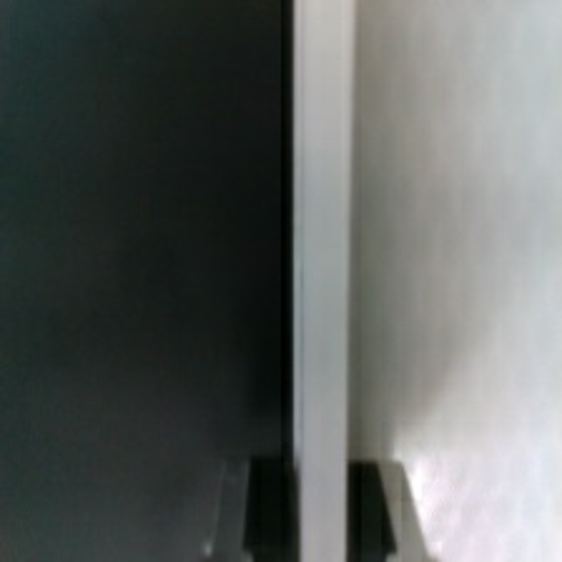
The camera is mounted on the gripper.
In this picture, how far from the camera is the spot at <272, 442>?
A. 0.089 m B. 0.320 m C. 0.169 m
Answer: A
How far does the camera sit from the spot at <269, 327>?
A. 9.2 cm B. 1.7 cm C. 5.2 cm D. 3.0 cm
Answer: A
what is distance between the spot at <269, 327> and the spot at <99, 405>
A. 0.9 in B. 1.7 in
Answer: B
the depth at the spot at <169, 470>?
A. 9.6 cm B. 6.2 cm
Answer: A
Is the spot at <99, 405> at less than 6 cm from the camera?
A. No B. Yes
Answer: A
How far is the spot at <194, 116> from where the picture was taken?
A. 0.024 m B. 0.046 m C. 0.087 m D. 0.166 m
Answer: C
